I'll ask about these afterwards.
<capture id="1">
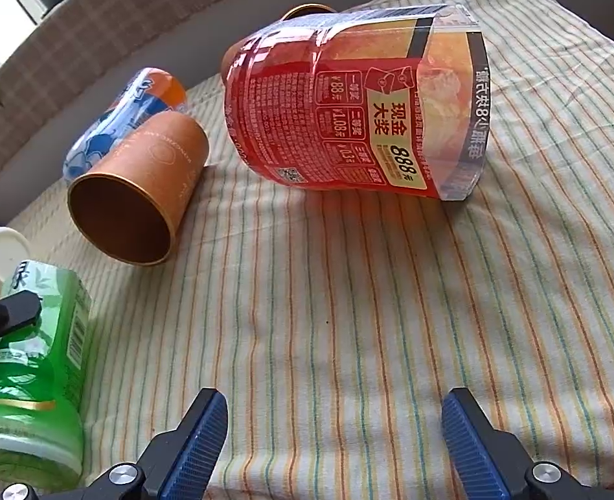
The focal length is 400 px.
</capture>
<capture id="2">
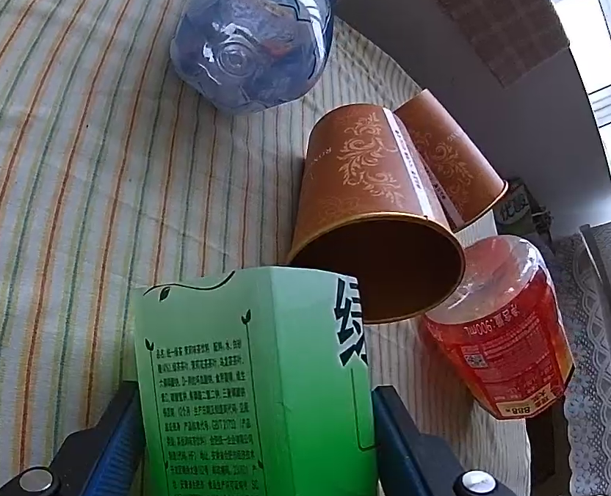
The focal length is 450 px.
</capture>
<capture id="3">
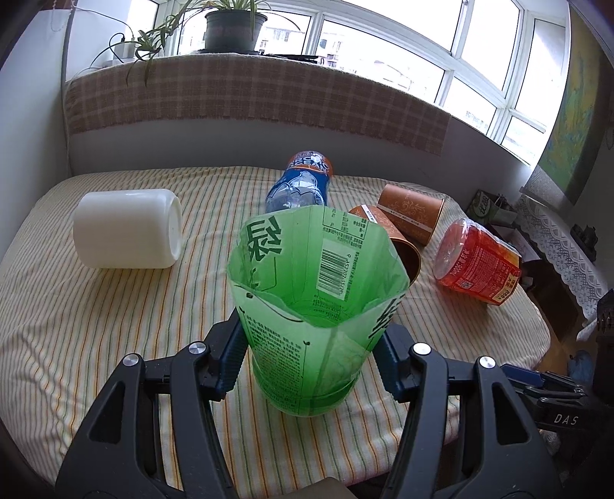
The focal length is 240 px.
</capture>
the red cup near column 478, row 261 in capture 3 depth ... 19.7 cm
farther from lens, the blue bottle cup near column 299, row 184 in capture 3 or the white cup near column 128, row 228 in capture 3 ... the blue bottle cup
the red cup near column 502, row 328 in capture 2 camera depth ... 22.5 cm
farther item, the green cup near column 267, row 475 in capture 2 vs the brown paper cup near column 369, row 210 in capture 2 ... the brown paper cup
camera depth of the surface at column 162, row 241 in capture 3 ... 15.8 cm
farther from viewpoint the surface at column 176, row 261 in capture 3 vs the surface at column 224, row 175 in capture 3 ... the surface at column 224, row 175 in capture 3
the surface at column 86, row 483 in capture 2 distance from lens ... 6.8 cm
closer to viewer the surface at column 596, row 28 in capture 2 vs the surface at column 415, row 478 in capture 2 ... the surface at column 415, row 478 in capture 2
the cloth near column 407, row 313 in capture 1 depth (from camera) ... 13.9 cm
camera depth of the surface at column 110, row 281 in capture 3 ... 16.0 cm
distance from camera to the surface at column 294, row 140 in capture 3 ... 44.8 cm
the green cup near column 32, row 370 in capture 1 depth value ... 15.4 cm
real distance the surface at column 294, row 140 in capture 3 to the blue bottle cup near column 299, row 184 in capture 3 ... 27.0 cm
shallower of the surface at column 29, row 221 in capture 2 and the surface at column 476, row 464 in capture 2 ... the surface at column 29, row 221 in capture 2
